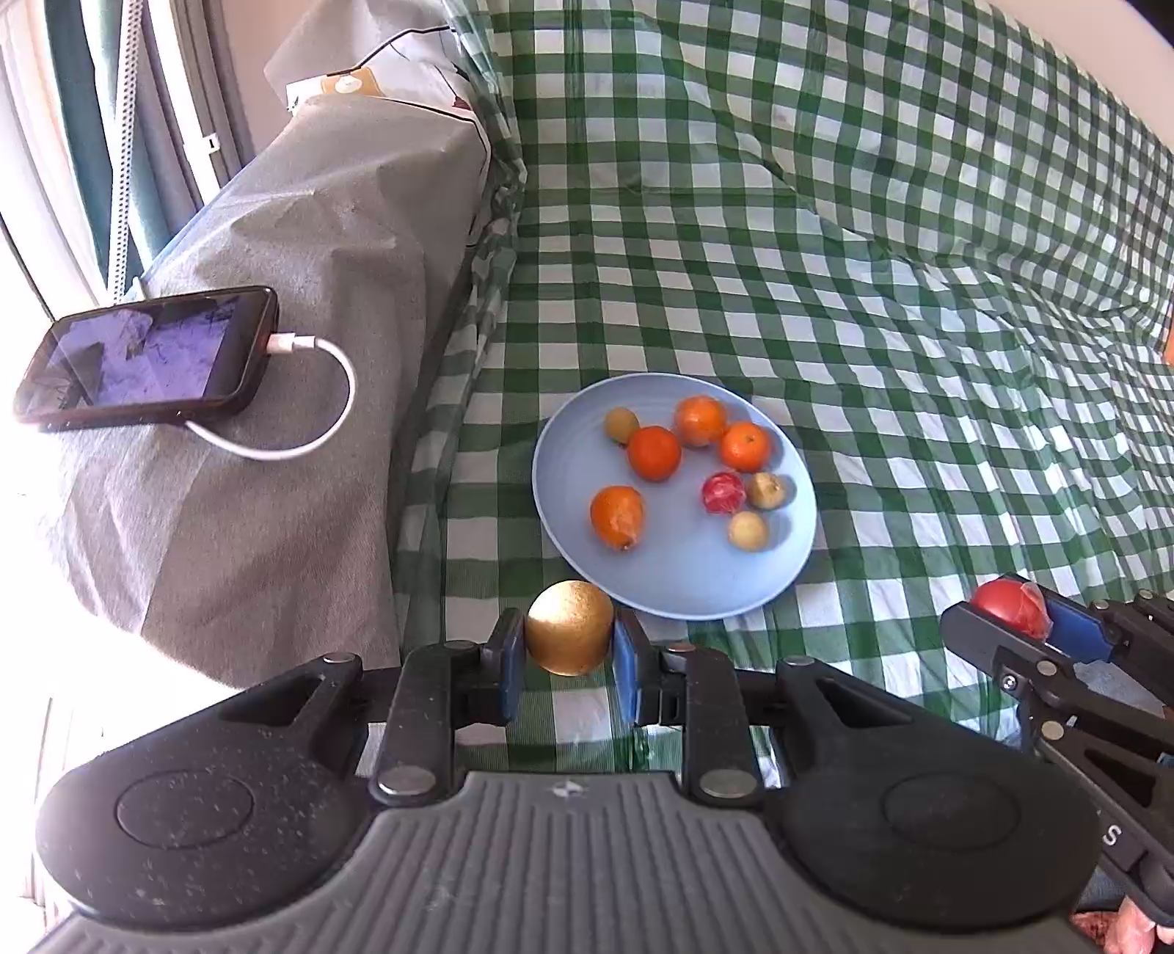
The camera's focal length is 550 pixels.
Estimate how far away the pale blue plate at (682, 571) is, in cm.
36.4
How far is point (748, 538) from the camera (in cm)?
33.6
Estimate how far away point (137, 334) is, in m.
0.20
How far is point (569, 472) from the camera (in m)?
0.36
